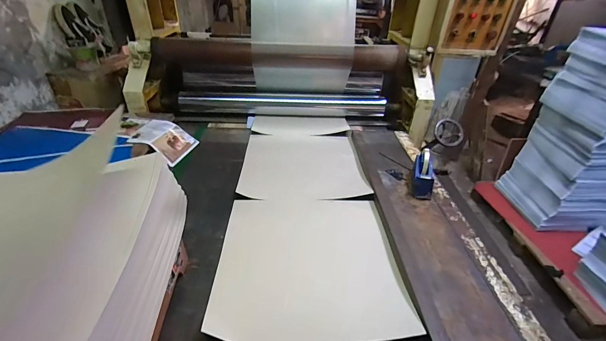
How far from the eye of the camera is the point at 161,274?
1.743ft

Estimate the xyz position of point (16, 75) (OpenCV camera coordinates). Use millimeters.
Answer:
(-1158, -383, 1214)

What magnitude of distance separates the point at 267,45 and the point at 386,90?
657 millimetres

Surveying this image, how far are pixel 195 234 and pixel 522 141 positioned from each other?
2.37 metres

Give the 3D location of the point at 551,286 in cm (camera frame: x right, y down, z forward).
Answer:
(136.2, 63.5, 164.6)

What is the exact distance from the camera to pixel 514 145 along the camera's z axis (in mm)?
2257

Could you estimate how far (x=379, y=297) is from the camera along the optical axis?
689 mm

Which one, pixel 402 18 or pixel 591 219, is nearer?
pixel 402 18

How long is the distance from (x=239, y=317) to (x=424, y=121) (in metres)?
1.14

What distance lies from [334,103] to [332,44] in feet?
1.02

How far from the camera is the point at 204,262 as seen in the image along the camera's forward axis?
75.8 cm

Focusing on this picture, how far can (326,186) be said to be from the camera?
1.02 m

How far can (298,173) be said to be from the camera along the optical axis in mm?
1084

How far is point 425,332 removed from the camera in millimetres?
592

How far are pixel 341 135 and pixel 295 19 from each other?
536mm

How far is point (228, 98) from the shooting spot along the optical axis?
1508mm

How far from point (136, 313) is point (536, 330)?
2.540ft

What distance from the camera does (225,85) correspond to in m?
1.46

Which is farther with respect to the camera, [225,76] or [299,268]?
[225,76]

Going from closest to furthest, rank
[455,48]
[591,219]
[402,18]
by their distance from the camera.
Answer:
[455,48] < [402,18] < [591,219]

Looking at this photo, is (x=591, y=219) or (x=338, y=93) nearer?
(x=338, y=93)

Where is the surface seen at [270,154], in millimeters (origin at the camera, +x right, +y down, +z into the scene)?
(-129, -62, 1192)

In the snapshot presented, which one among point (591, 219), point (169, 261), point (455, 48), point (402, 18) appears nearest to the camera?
point (169, 261)
